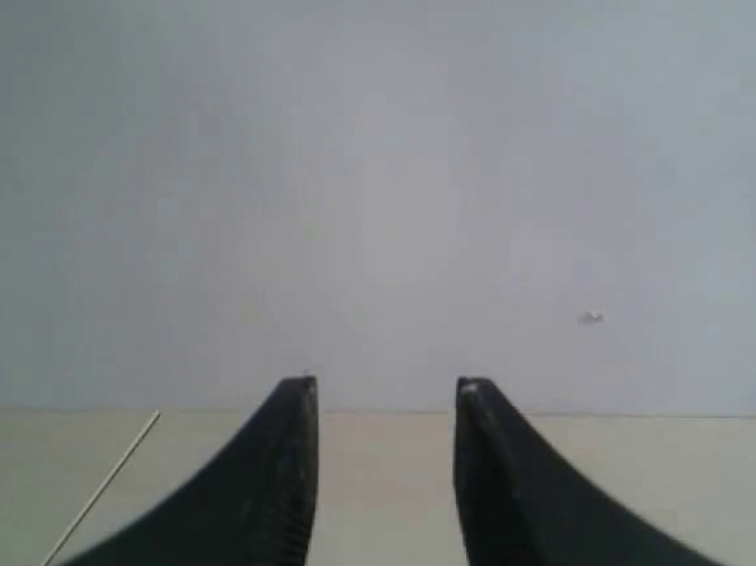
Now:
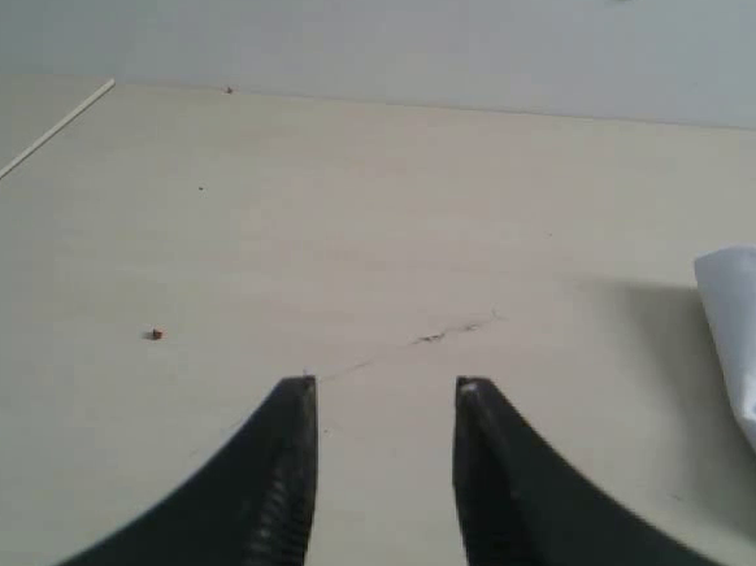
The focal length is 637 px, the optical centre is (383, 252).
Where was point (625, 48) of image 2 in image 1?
[597, 361]
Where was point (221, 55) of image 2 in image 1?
[249, 386]
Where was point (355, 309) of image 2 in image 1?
out of view
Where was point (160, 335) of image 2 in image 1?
out of view
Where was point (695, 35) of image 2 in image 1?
[655, 348]
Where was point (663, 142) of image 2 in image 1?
[647, 441]
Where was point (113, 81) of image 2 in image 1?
[155, 413]
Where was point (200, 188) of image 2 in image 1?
hidden
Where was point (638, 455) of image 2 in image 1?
out of view
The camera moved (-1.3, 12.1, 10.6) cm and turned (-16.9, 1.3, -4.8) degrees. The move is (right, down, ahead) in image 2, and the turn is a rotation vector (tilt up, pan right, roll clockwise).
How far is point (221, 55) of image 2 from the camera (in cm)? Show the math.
Same point in image 1: (249, 386)
Lens distortion: small
Without the rotation = (249, 386) rotated by (16.9, -1.3, 4.8) degrees = (233, 184)
Parallax in y = 184 - 55 = 129 px
Pixels from centre = 184 - 252 = -68 px
Depth = (focal length · move down - pixels from centre · move ahead) / parallax = (637 · 12.1 - (-68) · 10.6) / 129 = (7707.7 - (-720.8)) / 129 = 8428.5 / 129 = 65.3 cm
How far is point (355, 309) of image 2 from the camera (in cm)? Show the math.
Same point in image 1: out of view, so can't triangulate
Estimated depth ≈ 40.5 cm
